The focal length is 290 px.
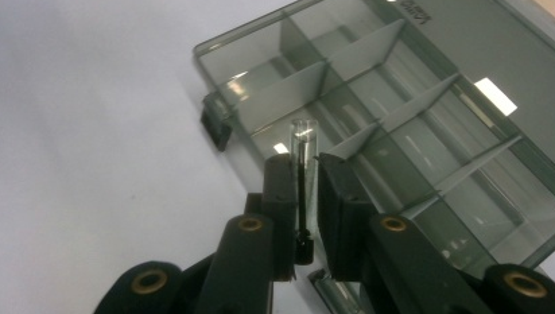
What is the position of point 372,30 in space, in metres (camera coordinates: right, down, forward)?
(0.073, -0.097, 0.223)

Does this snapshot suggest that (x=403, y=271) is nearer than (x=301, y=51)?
Yes

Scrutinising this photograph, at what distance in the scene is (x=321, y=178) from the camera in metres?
0.093

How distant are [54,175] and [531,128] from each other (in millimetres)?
324

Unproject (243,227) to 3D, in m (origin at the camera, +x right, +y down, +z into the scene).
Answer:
(-0.008, 0.016, 0.069)

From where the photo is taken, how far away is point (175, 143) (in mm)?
193

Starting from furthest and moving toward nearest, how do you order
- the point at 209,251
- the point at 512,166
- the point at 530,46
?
the point at 530,46 → the point at 512,166 → the point at 209,251

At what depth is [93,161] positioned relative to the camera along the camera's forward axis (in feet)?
0.610

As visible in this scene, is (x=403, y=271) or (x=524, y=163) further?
(x=524, y=163)

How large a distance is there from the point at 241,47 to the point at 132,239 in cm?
13.5

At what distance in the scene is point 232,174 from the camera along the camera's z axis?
0.614 ft

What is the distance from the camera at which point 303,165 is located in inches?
3.71

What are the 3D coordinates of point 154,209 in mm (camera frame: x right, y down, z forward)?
(-75, 32, 177)

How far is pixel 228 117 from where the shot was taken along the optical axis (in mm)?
165

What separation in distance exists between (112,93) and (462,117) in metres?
0.241

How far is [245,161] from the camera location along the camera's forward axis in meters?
0.191

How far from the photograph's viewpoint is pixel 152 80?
0.210m

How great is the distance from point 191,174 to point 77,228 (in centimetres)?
7.2

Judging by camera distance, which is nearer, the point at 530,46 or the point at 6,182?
the point at 6,182

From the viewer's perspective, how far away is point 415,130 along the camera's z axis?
0.202 metres

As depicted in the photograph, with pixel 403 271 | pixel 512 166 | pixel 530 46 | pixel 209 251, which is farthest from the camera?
pixel 530 46

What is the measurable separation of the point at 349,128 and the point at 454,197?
79 millimetres

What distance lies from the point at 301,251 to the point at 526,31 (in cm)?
27.6
